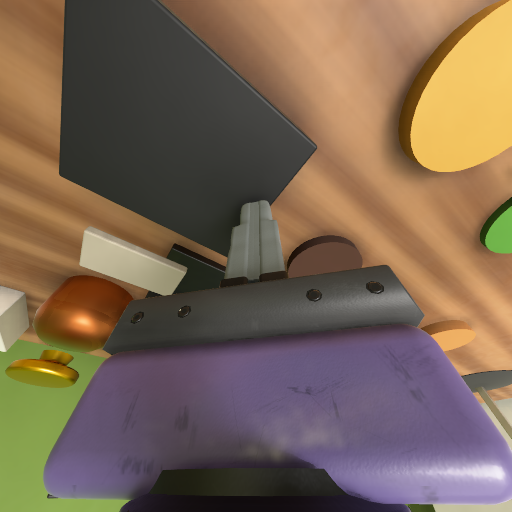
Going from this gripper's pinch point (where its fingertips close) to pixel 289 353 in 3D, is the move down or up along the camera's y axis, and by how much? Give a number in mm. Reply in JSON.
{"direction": "down", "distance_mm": 53}

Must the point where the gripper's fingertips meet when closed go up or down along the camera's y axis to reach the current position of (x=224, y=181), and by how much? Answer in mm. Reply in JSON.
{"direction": "up", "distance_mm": 25}

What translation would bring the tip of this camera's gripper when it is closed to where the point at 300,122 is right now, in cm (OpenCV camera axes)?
(3.5, -8.3, 1.4)

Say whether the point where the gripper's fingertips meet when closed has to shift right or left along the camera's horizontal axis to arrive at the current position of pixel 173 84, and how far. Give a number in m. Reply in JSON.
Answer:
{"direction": "left", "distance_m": 0.047}

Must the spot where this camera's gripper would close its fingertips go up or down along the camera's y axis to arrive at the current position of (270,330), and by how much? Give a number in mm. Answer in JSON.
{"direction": "down", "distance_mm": 50}

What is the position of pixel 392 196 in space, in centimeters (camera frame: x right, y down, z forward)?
(14.4, -6.3, 20.8)

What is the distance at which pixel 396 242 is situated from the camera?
0.248m

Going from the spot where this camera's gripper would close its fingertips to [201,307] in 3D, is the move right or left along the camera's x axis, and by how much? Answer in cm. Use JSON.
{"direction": "left", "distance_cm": 2.0}

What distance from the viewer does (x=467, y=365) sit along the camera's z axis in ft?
1.684

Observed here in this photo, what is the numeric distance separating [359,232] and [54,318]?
1.280 ft

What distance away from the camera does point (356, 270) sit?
0.065m

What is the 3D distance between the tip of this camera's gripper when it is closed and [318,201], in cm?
9.4

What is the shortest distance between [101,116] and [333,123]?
0.167m

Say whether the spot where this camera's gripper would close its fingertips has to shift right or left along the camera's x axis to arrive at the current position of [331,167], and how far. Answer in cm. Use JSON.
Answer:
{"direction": "right", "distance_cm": 7.0}

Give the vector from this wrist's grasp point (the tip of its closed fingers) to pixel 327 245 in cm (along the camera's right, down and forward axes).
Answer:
(8.3, 1.6, 8.3)

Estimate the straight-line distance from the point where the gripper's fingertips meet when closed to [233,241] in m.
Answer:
0.049

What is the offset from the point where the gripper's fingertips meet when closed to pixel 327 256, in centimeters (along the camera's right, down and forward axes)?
(8.7, 2.9, 9.4)

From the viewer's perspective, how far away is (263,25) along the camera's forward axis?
0.426 feet

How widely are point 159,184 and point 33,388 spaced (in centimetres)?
68.3

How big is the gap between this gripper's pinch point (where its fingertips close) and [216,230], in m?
0.042
